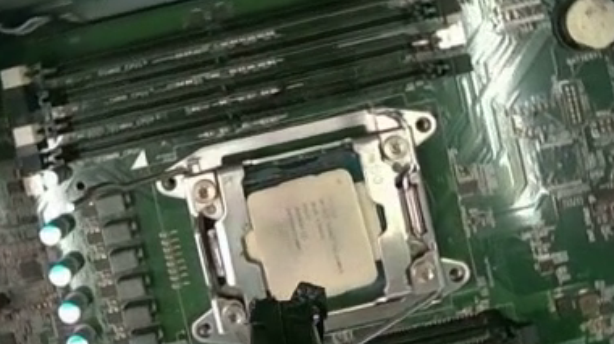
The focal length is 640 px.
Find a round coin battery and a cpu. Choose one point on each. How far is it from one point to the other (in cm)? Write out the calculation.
Round coin battery: at (587, 16), depth ≈ 22.6 cm
Cpu: at (306, 225), depth ≈ 22.6 cm
Offset in the image plane ≈ 12.4 cm
Depth offset = 22.6 - 22.6 = 0.0 cm
Straight-line distance = √(offset in the image plane² + depth offset²) = √(12.4² + 0.0²) = 12.4 cm
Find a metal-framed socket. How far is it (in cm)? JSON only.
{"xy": [406, 205], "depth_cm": 22.8}
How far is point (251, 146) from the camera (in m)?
0.233
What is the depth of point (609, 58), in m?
0.232
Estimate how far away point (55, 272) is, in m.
0.229
